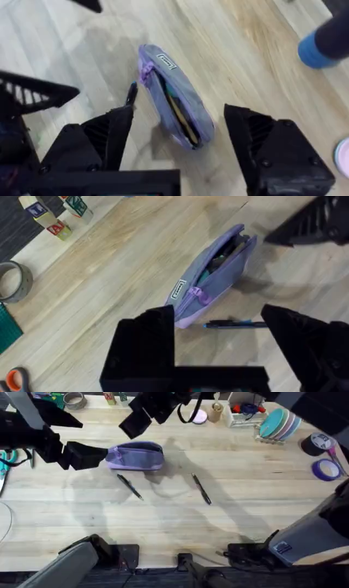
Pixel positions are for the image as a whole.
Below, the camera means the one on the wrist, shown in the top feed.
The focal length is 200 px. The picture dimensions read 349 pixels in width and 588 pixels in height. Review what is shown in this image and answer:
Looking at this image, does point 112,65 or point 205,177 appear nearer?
point 205,177

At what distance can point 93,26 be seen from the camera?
0.460m

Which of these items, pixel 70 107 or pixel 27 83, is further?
pixel 70 107

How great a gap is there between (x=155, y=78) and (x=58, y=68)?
26.0 cm

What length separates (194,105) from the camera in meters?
0.319

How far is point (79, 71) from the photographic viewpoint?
445 millimetres

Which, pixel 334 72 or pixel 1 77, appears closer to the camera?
pixel 1 77

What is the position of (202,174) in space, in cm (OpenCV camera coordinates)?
(5.1, 15.7, 39.5)

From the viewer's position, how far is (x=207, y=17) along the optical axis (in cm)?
44.3

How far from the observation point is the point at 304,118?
1.305 ft

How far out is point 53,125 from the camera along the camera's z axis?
43.0cm

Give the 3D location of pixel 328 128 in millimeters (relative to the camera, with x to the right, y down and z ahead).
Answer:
(298, 67, 392)

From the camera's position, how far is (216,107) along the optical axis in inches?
16.25

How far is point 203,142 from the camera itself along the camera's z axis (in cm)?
36.6

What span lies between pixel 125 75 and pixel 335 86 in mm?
436

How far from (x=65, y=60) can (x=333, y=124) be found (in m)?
0.581

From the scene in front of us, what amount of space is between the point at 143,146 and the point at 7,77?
27.6cm
